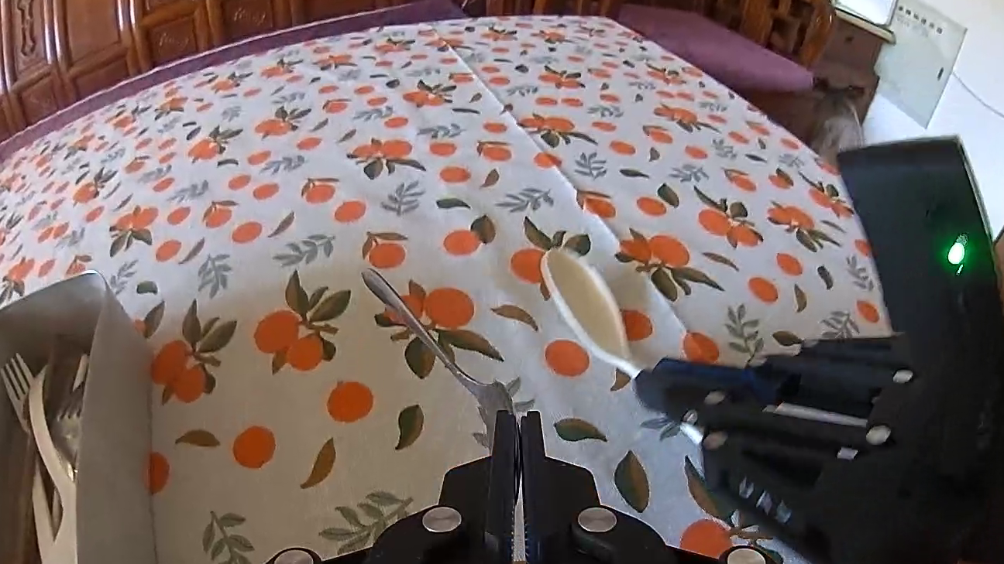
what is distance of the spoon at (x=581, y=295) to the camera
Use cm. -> 23.2 centimeters.
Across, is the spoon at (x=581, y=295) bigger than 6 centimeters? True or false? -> False
